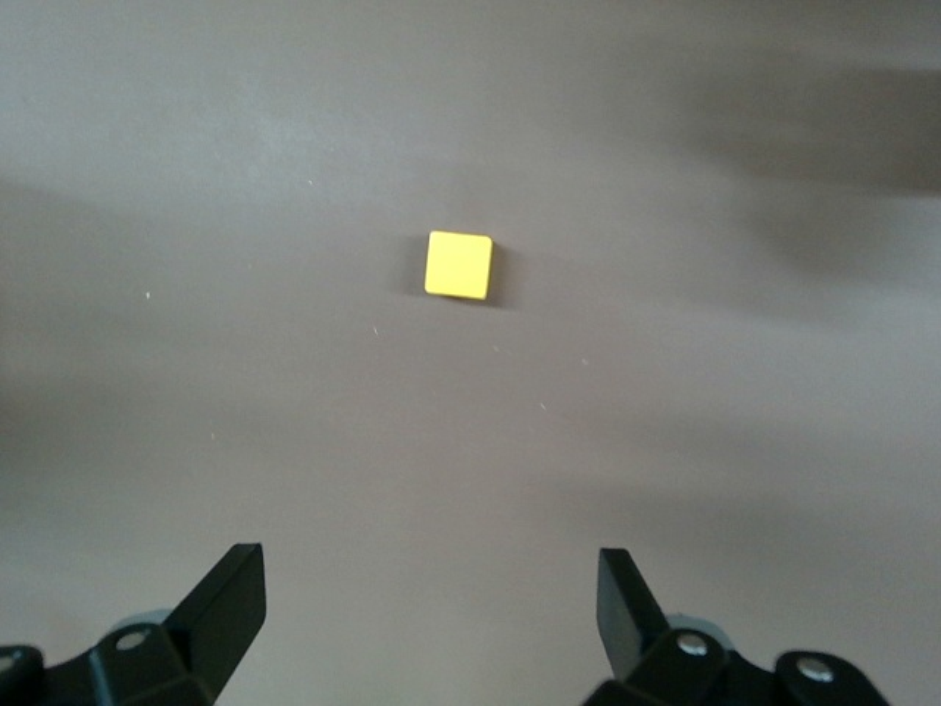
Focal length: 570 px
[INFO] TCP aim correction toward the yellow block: Right by 0.00m, up by 0.10m.
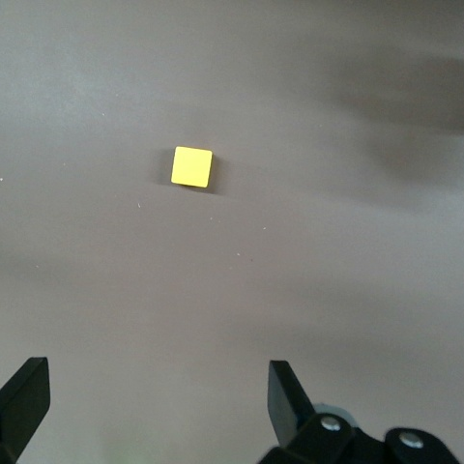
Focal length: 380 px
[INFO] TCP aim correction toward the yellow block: Right by 0.02m, up by 0.12m.
